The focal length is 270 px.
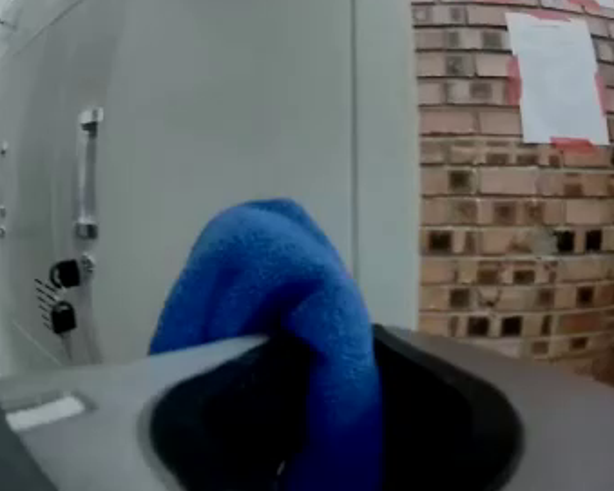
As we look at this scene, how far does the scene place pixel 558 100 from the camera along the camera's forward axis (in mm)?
369

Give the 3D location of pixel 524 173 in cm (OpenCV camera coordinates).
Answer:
(42.8, -12.8, 42.7)

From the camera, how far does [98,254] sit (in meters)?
0.207

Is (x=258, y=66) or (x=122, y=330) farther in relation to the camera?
(x=122, y=330)

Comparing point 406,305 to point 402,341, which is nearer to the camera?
point 402,341

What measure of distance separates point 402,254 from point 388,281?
1.5 centimetres

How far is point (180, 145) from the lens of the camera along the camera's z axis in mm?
159

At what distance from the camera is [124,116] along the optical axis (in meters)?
0.174

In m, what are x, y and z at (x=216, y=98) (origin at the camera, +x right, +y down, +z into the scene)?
(-0.056, -0.085, 0.145)

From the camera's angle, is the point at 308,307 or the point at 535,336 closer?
the point at 308,307

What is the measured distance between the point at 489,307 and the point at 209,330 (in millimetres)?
584

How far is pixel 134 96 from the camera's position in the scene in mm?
168

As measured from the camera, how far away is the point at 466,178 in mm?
469

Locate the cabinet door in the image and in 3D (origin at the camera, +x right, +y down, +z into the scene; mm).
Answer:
(247, 125), at (-35, -65, 141)

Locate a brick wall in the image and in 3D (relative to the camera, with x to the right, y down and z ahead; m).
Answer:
(575,93), at (0.558, -0.292, 0.351)

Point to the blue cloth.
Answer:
[335,388]

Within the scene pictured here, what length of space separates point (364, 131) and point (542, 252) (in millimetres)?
556

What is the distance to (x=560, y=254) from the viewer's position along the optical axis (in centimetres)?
43.1

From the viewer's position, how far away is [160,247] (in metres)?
0.178
